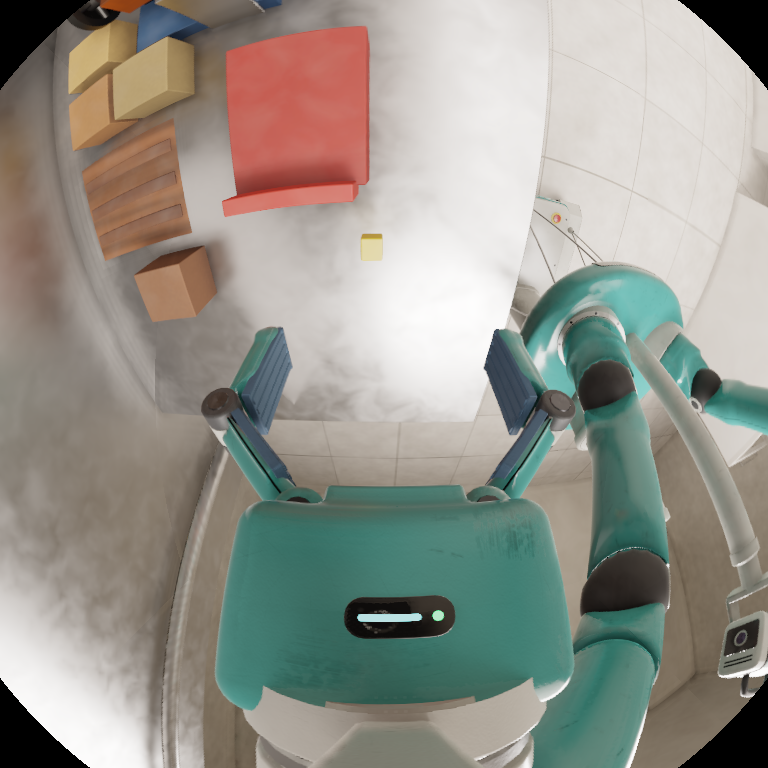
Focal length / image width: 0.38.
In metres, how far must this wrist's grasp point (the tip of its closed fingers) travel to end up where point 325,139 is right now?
0.233

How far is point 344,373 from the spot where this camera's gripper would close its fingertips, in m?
0.368

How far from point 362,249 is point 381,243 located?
2.0cm

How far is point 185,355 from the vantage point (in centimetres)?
46.3

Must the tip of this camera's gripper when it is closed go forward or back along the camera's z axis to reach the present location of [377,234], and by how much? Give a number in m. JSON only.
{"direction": "forward", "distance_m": 0.137}

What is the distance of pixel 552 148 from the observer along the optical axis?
798 mm

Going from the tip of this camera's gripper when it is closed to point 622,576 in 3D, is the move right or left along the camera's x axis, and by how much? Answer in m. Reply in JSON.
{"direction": "right", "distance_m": 0.193}

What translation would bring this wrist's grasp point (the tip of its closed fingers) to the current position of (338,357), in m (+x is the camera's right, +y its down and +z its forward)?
(-0.077, -0.025, 0.337)

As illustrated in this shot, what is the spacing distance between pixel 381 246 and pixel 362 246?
1.9 centimetres

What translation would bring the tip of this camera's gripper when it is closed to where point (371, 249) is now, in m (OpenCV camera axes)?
(-0.015, -0.116, 0.134)

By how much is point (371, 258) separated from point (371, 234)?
27mm

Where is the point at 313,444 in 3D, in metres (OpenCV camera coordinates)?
(-0.560, 0.481, 2.238)

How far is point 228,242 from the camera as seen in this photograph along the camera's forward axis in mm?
327

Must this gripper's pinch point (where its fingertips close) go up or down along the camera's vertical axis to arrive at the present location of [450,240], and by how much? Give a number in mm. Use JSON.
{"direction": "up", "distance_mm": 165}

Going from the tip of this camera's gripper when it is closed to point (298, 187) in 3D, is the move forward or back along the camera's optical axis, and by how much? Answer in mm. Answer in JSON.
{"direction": "forward", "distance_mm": 77}

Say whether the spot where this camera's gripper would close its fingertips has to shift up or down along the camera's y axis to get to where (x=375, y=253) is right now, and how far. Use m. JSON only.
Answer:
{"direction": "up", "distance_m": 0.113}

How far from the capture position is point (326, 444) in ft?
7.326

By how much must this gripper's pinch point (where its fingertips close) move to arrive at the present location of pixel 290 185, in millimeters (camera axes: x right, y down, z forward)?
(-97, -182, 101)

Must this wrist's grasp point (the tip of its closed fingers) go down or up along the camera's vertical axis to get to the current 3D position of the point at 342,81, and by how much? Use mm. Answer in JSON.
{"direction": "up", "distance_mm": 259}

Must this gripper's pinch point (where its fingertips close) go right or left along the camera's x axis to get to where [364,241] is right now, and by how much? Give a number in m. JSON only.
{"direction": "left", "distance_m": 0.022}
